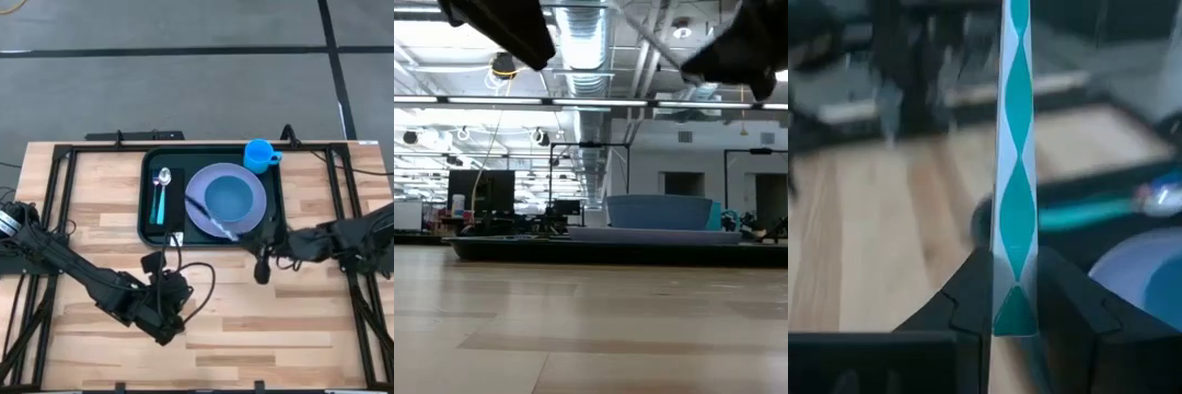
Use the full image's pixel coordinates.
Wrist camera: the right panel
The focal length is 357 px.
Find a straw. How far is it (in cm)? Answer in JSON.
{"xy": [1012, 132], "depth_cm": 10.4}
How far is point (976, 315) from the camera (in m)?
0.07
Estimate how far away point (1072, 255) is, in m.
0.36
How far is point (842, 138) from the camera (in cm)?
59.4
